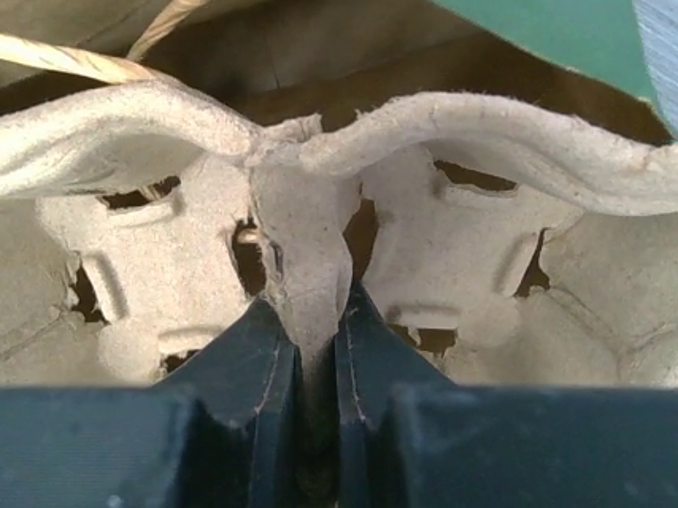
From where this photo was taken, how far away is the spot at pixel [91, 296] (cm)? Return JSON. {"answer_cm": 15.9}
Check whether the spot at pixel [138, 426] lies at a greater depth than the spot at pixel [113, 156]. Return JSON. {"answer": false}
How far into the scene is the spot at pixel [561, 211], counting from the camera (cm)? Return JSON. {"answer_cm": 13.9}
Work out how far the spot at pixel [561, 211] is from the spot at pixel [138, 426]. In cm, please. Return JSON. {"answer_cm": 12.1}
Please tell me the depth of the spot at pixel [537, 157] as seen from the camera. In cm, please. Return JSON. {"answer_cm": 10.1}
